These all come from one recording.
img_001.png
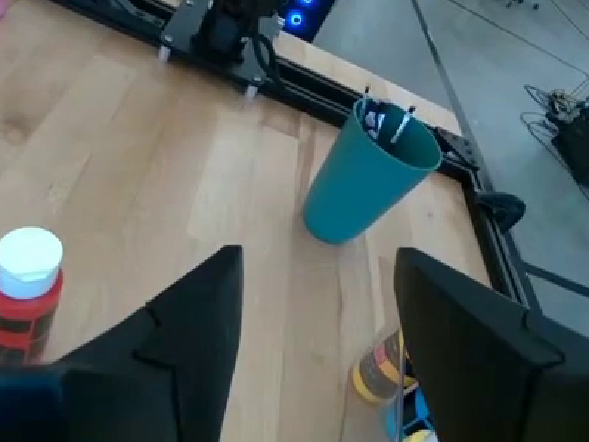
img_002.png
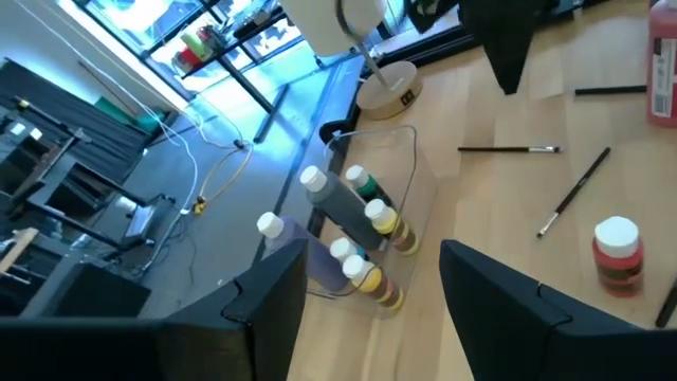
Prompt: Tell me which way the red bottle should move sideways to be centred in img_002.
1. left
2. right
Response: 1

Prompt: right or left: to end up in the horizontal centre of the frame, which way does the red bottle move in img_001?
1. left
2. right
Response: 2

